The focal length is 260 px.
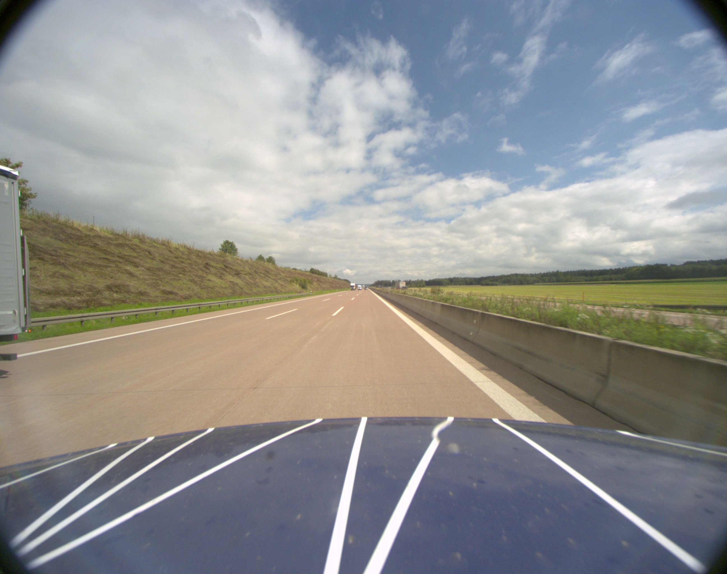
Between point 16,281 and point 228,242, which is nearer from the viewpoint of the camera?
point 16,281

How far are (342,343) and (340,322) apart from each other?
449 cm

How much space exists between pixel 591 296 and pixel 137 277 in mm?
81030

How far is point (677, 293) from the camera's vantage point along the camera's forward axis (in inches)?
2323

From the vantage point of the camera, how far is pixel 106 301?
56.8ft

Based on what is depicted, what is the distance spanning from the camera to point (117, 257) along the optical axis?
78.0 ft

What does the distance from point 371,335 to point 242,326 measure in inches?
261

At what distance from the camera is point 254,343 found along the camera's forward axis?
805 centimetres

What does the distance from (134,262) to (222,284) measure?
1022cm

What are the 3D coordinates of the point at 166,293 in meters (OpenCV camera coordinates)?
(-17.79, 0.29, 22.87)

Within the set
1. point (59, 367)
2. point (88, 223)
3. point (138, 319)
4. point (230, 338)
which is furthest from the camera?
point (88, 223)

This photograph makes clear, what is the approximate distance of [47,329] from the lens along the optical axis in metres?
5.15

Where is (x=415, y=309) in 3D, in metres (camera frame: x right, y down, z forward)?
(2.96, 1.16, 14.87)

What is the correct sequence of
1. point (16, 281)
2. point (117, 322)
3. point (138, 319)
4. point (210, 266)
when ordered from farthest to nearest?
point (210, 266) → point (117, 322) → point (138, 319) → point (16, 281)

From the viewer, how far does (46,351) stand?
805cm

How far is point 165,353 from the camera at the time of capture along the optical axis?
713cm

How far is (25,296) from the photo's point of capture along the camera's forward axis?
4865mm

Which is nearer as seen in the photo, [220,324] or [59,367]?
[59,367]

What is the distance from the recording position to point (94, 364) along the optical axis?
6.29 metres

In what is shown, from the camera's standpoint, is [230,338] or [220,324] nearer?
[230,338]

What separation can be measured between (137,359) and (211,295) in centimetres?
2493

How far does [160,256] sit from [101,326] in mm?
19885

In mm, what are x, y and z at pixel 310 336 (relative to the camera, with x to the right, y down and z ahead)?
(-1897, 1624, 8832)
